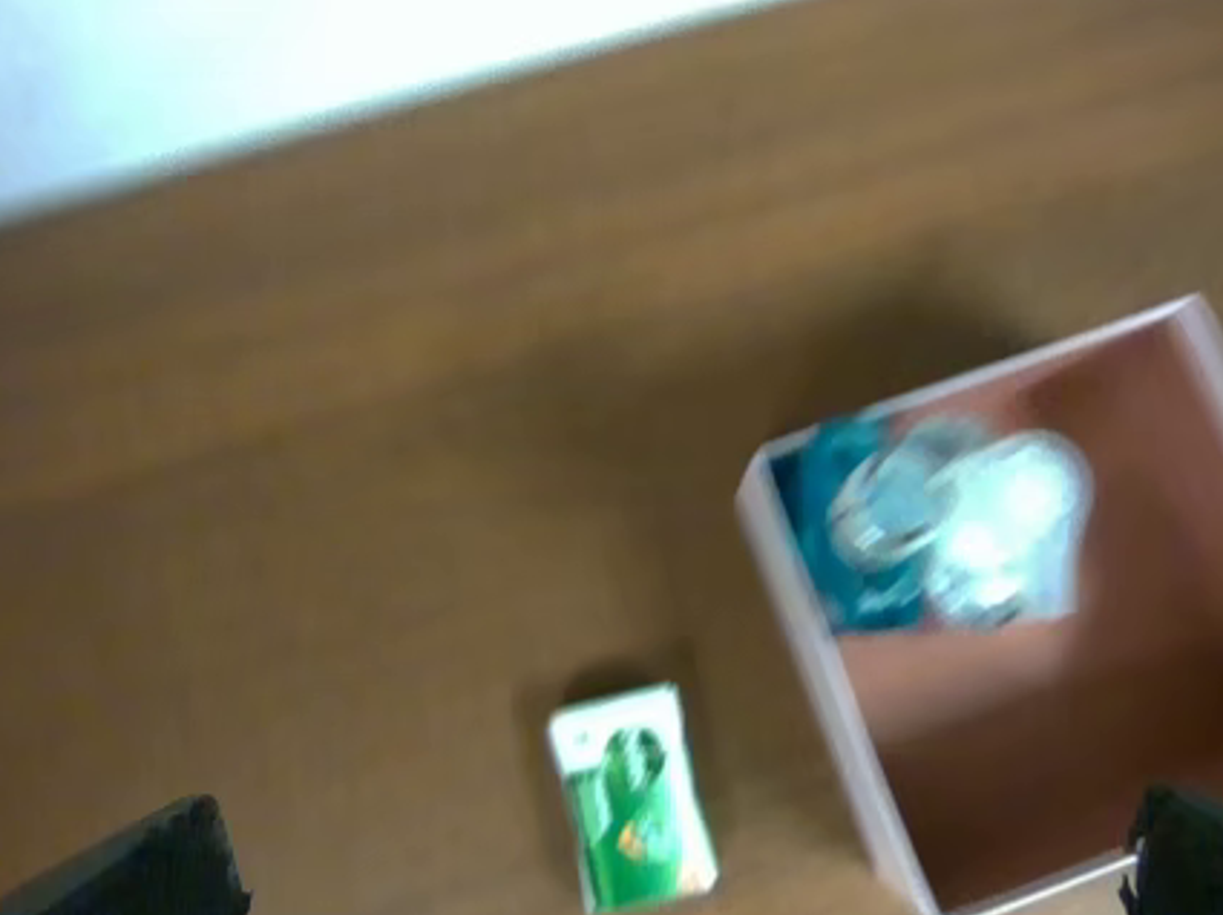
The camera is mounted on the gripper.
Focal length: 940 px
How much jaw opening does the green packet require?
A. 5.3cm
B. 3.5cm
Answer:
A. 5.3cm
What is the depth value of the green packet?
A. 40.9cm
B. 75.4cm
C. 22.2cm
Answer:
A. 40.9cm
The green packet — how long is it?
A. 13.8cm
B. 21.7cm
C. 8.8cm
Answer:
C. 8.8cm
